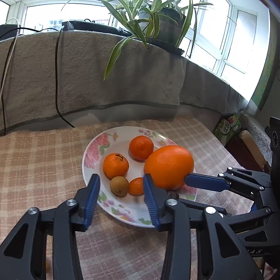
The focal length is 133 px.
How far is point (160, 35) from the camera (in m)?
0.23
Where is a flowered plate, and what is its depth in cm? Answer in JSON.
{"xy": [93, 150], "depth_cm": 19.1}
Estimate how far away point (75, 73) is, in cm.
21.3
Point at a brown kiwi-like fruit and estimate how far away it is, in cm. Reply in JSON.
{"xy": [119, 186], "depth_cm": 15.8}
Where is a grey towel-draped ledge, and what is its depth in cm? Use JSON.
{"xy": [80, 75], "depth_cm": 22.1}
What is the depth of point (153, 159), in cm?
17.0
